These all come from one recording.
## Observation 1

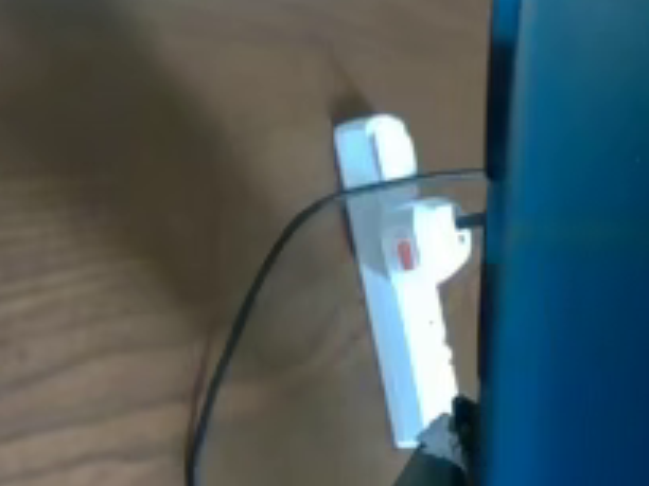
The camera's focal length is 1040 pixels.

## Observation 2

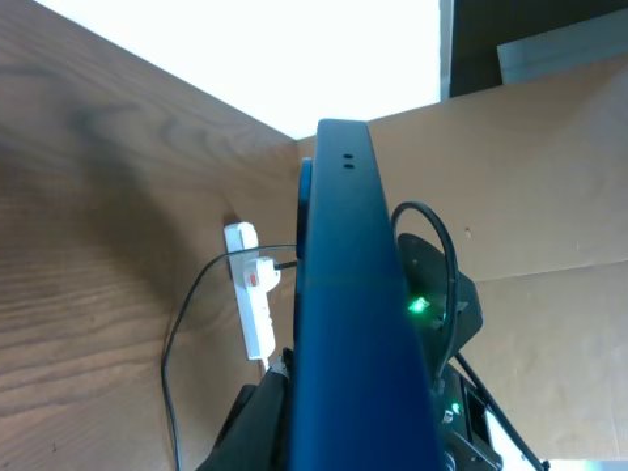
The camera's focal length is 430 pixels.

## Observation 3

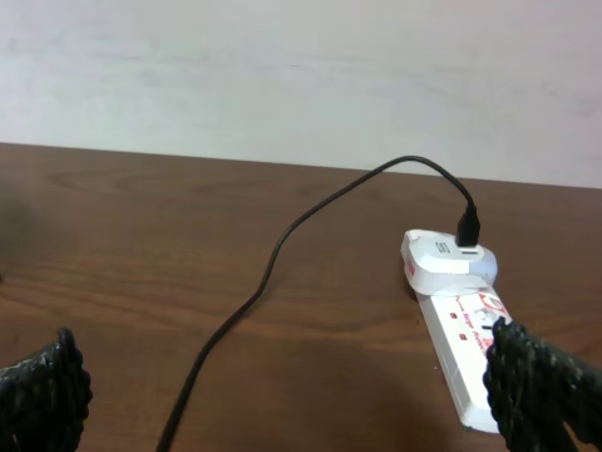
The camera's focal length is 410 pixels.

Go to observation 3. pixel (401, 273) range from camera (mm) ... 407
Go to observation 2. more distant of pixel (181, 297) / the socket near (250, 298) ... socket near (250, 298)
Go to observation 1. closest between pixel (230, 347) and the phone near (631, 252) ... phone near (631, 252)
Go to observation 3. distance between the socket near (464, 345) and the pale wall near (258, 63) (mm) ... 424
